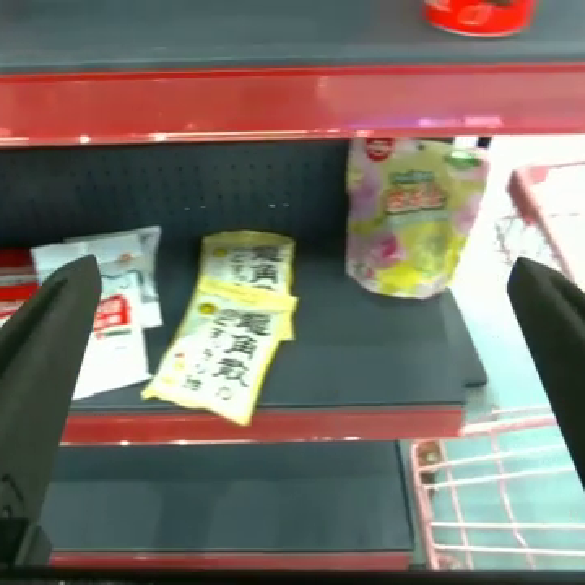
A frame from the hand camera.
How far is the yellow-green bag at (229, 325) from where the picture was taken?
26.6 inches.
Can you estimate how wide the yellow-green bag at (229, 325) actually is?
4.7 inches.
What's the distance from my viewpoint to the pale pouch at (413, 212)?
26.3 inches.
